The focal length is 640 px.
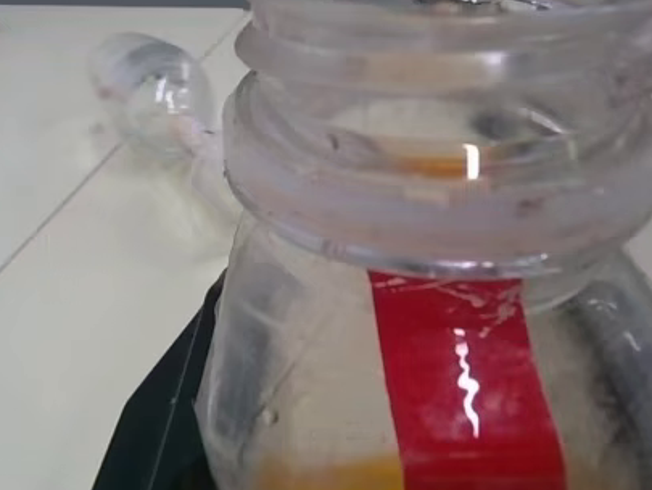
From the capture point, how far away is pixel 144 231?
0.34 meters

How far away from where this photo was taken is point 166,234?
331 mm

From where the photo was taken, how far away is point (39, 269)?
31.7cm

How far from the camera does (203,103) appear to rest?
1.205 ft

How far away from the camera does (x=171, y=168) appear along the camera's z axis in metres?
0.38

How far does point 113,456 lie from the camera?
65 millimetres

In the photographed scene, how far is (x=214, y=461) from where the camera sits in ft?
0.21

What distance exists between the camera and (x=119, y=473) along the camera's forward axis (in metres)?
0.06

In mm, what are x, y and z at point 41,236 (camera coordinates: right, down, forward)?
(-149, -5, 337)

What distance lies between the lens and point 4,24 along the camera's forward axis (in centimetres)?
61.1

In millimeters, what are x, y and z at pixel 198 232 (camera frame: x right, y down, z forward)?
(-64, -6, 328)
